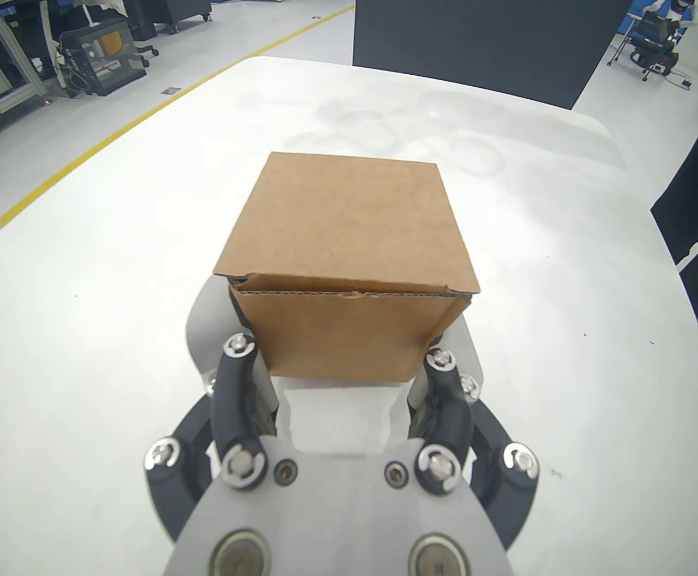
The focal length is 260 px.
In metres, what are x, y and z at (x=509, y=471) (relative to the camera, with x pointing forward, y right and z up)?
(0.067, 0.046, -0.049)

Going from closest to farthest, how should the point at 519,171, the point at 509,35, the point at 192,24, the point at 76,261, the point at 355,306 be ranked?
1. the point at 355,306
2. the point at 76,261
3. the point at 519,171
4. the point at 509,35
5. the point at 192,24

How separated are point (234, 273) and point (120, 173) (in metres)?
0.291

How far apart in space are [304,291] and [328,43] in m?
3.685

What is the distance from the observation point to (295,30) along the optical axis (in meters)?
2.924

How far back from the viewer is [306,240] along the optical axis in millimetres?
88

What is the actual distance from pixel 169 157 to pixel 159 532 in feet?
1.052

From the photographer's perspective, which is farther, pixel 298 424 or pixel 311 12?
pixel 311 12

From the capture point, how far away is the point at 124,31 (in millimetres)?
1897

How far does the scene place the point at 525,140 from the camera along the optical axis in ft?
0.988

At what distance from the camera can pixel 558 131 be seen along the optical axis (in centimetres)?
31.9

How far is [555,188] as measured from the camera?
0.818ft

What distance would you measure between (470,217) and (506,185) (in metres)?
0.071

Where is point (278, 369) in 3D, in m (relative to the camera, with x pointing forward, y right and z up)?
(0.124, -0.030, -0.037)

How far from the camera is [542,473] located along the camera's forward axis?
121 mm

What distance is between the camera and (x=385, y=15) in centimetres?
73.5

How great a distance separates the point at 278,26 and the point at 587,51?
3.855 meters

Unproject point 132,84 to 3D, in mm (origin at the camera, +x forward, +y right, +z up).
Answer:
(2008, -1743, 1734)

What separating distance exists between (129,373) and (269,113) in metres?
0.336

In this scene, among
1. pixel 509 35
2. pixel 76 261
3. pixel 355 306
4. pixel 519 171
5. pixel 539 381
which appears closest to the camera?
pixel 355 306

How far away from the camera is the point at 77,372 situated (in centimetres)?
14.7

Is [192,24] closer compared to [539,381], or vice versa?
[539,381]

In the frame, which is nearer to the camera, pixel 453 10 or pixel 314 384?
pixel 314 384
